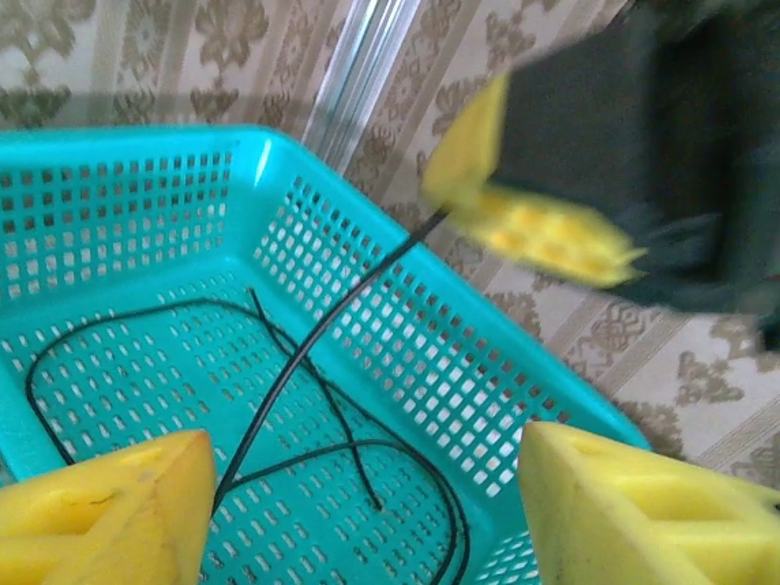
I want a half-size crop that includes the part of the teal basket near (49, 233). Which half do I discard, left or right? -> right
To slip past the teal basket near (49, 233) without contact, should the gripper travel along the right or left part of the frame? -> right
